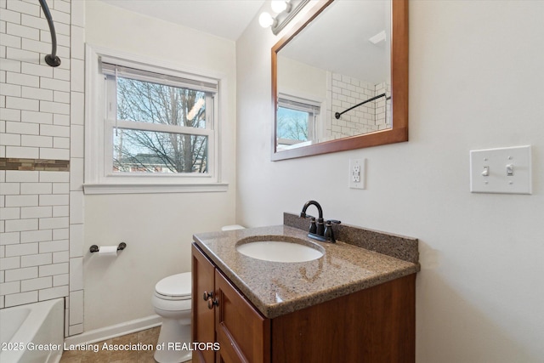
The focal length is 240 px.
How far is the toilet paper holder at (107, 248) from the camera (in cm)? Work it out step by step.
Edges: (89, 250), (126, 246)
Real span ≈ 26.4 cm
Span in the image = √((126 − 89)² + (250 − 246)²) = 37 px
Distance from the camera = focal length × real span / span in the image = 240 × 26.4 / 37 = 171.2 cm
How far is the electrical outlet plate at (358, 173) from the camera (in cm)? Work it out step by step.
Edges: (357, 158), (357, 189)
Real span ≈ 12.9 cm
Span in the image = 189 − 158 = 31 px
Distance from the camera = focal length × real span / span in the image = 240 × 12.9 / 31 = 99.9 cm
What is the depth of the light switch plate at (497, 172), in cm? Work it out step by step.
Edges: (469, 169), (532, 169)
Real span ≈ 15.6 cm
Span in the image = 532 − 469 = 63 px
Distance from the camera = focal length × real span / span in the image = 240 × 15.6 / 63 = 59.4 cm
